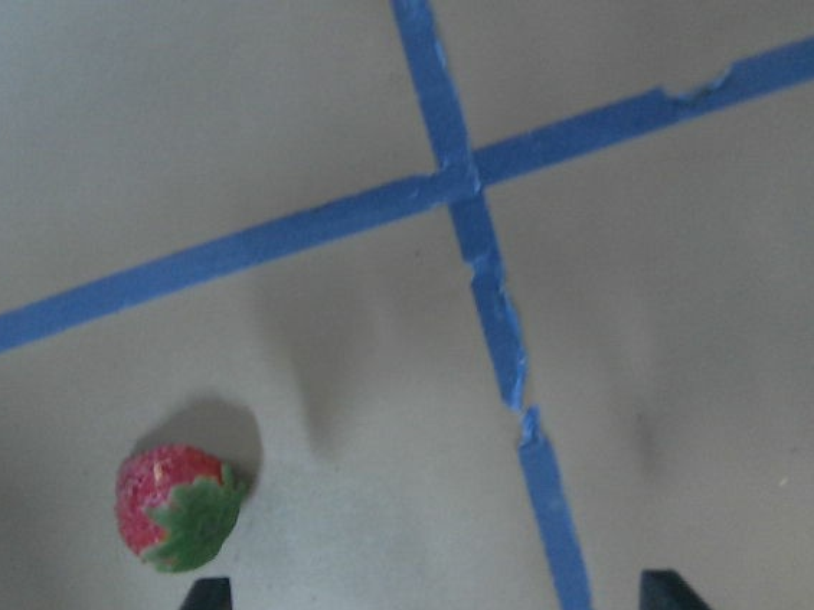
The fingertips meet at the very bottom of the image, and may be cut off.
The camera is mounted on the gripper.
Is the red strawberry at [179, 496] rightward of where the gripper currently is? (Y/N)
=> N.
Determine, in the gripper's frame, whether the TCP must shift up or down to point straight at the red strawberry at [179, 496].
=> Up.
